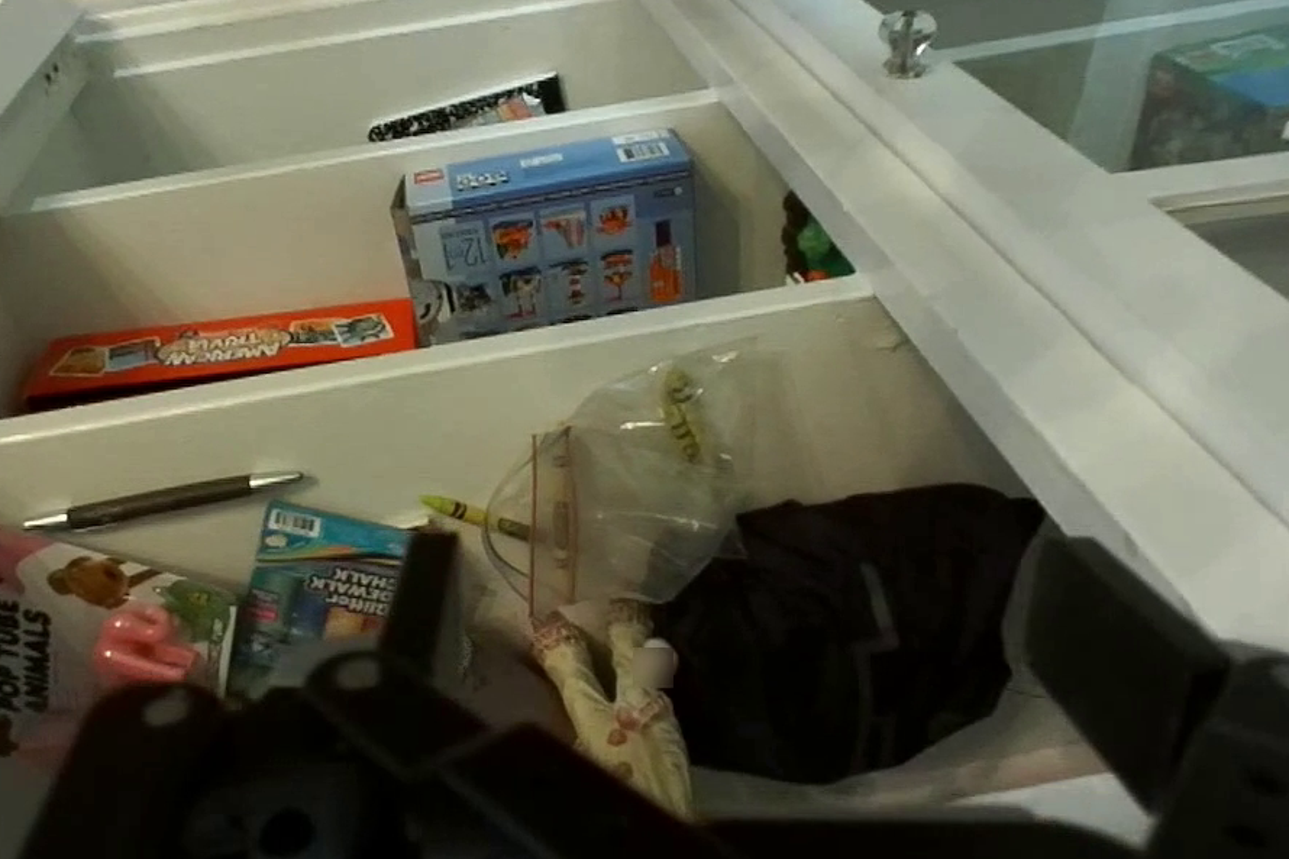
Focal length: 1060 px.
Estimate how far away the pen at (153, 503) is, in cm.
52.1
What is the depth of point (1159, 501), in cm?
34.1
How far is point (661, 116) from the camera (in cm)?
74.1
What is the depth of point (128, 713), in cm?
10.6
